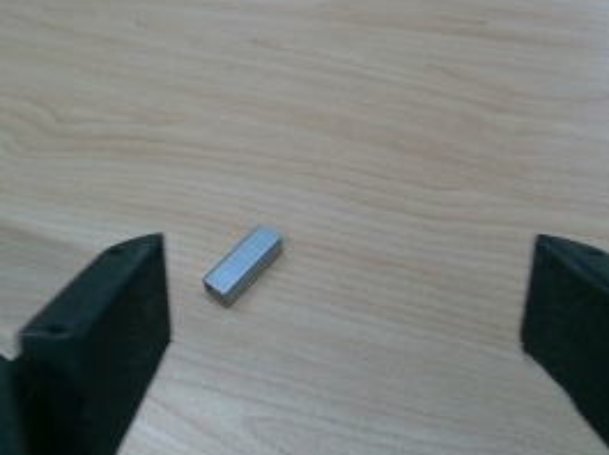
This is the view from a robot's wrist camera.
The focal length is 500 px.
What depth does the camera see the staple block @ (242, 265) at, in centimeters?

20.0

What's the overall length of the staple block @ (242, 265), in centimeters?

3.7

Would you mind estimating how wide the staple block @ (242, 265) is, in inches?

0.6

